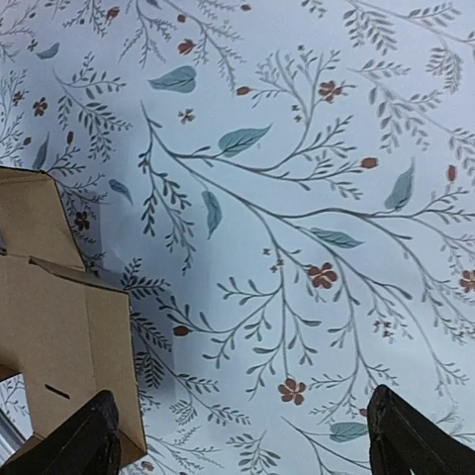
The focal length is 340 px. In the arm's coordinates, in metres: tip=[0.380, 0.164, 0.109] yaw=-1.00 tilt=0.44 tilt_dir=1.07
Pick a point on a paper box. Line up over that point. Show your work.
Paper box: pixel (23, 311)
Spot straight below the gripper: (280, 317)
Error right in the image ≈ -0.201 m
Error up in the image ≈ -0.011 m
Image right, in the arm's axes = (cos(yaw), sin(yaw)) = (cos(-1.00), sin(-1.00)) = (0.540, -0.841)
Image up, in the arm's axes = (-sin(yaw), cos(yaw)) = (0.841, 0.540)
Move = error right * image right + error up * image up = -0.201 * (0.540, -0.841) + (-0.011) * (0.841, 0.540) = (-0.118, 0.163) m
New position = tip + move = (0.380, 0.164) + (-0.118, 0.163) = (0.262, 0.327) m
Length of the move = sqrt((-0.118)^2 + 0.163^2) = 0.201 m
Lined up to begin with (within 0.02 m)? 0.201 >= 0.02, so no
